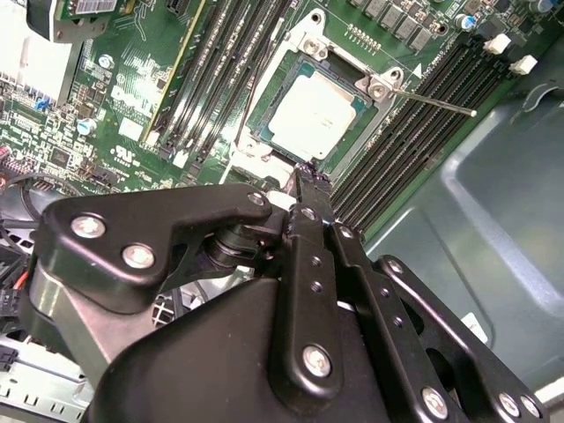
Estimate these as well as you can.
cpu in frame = Yes.
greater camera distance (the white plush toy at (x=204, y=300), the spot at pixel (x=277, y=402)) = Not visible.
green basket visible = No.
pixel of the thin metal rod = (x=433, y=101)
